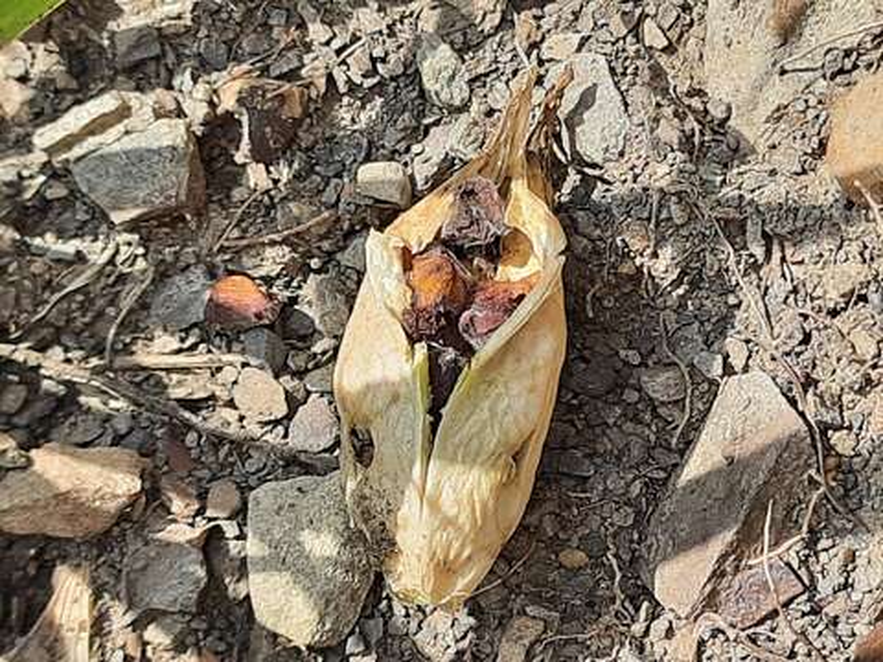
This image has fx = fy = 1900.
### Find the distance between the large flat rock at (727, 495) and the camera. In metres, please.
0.190

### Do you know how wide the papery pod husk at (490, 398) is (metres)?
0.021

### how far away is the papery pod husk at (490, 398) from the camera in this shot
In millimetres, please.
178

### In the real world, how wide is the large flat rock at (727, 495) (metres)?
0.012

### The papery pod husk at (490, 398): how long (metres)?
0.052

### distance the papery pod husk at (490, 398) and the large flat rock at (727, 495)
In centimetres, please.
2.9

